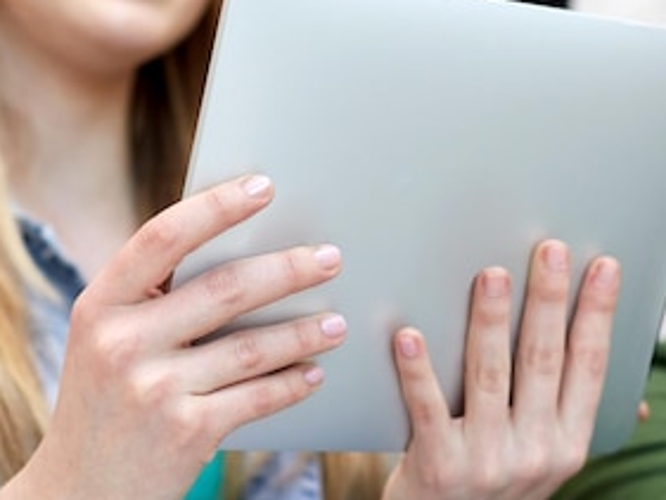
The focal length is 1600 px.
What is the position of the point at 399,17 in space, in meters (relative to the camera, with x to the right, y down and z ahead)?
(0.03, -0.11, 0.73)

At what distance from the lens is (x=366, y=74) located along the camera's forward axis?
0.73 metres

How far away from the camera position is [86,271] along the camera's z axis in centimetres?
112

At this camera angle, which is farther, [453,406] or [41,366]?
[41,366]

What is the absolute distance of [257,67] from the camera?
0.71m

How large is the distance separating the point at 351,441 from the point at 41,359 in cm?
27

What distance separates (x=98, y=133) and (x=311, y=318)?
0.47 m

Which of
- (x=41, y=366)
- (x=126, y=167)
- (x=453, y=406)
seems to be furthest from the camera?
(x=126, y=167)

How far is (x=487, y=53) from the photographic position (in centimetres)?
75

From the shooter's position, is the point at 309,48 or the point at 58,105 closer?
the point at 309,48

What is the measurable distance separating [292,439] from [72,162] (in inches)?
16.0

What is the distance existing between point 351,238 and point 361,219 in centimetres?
1

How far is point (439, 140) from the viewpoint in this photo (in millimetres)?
761

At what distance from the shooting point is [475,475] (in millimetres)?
848

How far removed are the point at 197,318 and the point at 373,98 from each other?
0.13m

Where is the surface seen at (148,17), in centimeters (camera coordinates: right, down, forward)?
(-13, -16, 111)

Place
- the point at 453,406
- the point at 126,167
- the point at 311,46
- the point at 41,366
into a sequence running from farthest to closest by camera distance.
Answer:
the point at 126,167
the point at 41,366
the point at 453,406
the point at 311,46

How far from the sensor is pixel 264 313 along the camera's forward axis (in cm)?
76

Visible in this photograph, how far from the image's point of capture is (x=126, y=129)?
4.03 feet

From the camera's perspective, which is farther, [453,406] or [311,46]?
[453,406]

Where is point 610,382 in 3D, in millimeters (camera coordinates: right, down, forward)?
(155, 75, 892)

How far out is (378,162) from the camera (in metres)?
0.75

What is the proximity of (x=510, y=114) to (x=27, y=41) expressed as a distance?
0.51 m
